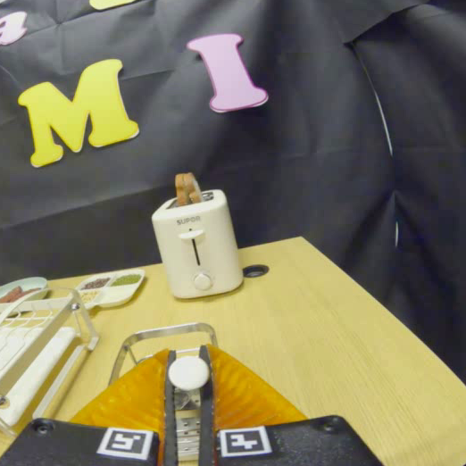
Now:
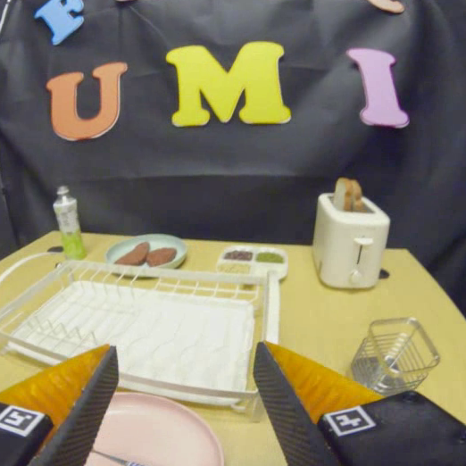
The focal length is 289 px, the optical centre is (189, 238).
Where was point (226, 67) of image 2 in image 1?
[70, 97]
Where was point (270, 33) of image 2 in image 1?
[109, 50]
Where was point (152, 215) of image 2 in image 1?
[32, 261]
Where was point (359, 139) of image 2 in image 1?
[215, 131]
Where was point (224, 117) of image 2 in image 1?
[76, 147]
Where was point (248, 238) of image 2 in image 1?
[123, 266]
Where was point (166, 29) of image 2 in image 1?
[18, 73]
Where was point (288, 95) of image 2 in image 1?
[133, 106]
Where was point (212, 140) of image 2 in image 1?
[70, 172]
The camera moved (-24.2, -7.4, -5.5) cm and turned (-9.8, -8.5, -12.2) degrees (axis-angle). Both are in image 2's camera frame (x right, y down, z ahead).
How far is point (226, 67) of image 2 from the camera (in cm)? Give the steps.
In image 1: (70, 97)
Lens distortion: too large to triangulate
Depth: about 68.6 cm
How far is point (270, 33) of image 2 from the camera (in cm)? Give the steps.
In image 1: (109, 50)
Lens distortion: too large to triangulate
Depth: about 60.5 cm
